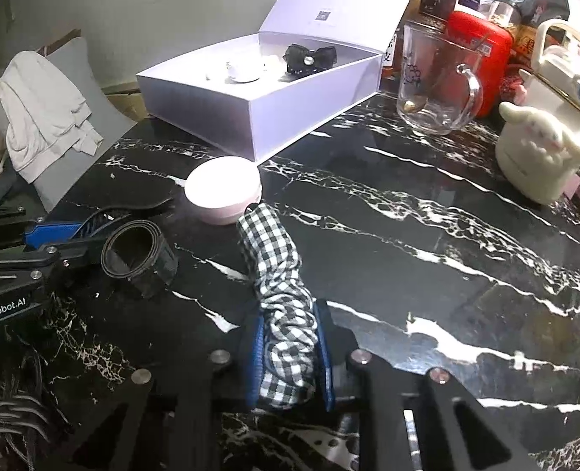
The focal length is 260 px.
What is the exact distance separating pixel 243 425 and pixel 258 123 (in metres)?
0.189

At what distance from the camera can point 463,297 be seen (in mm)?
134

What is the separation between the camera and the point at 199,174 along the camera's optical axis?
16.9cm

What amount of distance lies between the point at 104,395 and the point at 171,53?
33.92 inches

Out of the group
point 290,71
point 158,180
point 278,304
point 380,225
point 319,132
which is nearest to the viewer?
point 278,304

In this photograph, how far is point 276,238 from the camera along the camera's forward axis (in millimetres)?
119

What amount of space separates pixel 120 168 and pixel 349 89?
25.4cm

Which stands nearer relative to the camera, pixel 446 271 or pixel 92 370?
pixel 92 370

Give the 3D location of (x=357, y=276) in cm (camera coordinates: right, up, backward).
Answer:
(3.9, -2.4, -14.6)

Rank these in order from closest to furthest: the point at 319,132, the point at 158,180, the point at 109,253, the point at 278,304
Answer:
the point at 278,304, the point at 109,253, the point at 158,180, the point at 319,132

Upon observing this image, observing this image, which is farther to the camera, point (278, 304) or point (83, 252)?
point (83, 252)

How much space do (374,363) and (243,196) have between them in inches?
4.68

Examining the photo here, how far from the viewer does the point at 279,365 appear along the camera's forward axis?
0.083 meters

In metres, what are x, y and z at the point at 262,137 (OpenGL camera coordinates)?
(-0.021, 0.076, -0.192)

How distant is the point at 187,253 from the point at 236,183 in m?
0.054

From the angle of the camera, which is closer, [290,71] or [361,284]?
[361,284]

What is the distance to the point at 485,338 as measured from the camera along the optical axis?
0.117 m

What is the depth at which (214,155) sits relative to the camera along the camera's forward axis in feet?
0.713

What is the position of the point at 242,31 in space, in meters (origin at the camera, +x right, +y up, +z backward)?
(-0.120, 0.518, -0.503)

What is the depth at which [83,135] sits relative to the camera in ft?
1.995

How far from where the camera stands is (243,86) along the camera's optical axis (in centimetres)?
31.0

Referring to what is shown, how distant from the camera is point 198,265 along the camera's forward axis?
0.152 m

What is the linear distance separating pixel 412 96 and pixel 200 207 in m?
0.235
